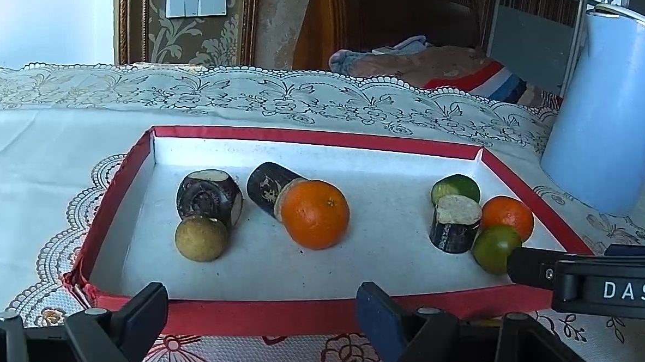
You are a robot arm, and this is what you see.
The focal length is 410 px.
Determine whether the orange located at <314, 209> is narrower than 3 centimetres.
no
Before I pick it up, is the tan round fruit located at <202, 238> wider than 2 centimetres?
yes
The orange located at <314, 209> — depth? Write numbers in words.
twenty-four centimetres
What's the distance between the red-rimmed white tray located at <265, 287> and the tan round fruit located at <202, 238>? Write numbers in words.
five centimetres
